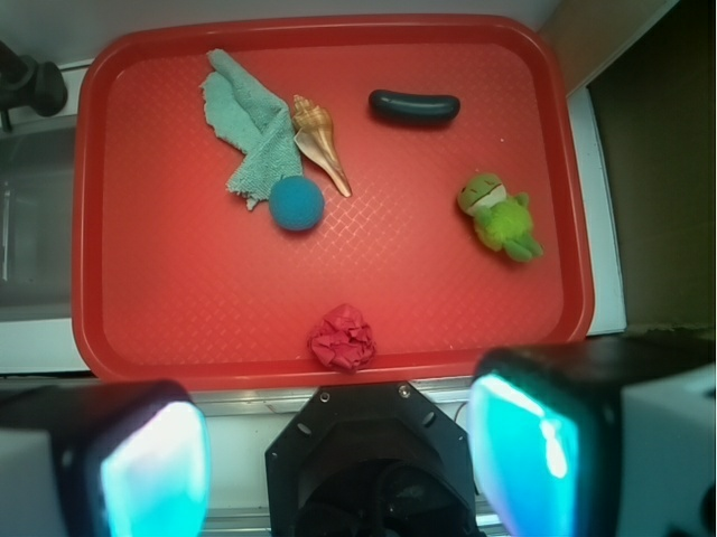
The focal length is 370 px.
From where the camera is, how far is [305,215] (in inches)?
10.45

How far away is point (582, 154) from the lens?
0.307 m

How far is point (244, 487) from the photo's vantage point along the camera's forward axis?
27.5 centimetres

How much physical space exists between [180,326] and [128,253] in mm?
72

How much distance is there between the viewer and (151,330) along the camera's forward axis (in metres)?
0.282

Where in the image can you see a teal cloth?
[249, 128]

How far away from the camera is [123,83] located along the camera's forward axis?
29.8 cm

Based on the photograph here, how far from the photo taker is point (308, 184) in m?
0.268

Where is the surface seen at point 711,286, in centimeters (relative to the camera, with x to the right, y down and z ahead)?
(24.9, 0.9, 22.1)

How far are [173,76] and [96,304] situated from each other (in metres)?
0.197

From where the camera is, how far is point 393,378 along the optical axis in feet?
0.889

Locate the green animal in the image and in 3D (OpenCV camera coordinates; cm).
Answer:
[496, 215], at (11.5, -4.3, 26.8)

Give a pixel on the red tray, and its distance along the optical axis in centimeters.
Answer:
(169,301), 28.4 centimeters

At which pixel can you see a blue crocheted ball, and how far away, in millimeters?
[297, 206], 263 millimeters

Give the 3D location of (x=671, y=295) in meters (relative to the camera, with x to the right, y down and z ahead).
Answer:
(0.247, 0.016, 0.255)

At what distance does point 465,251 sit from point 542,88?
6.30 inches

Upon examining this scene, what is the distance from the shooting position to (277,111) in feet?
0.919

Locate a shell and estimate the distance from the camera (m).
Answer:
(319,144), 0.278 m

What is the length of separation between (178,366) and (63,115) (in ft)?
0.784
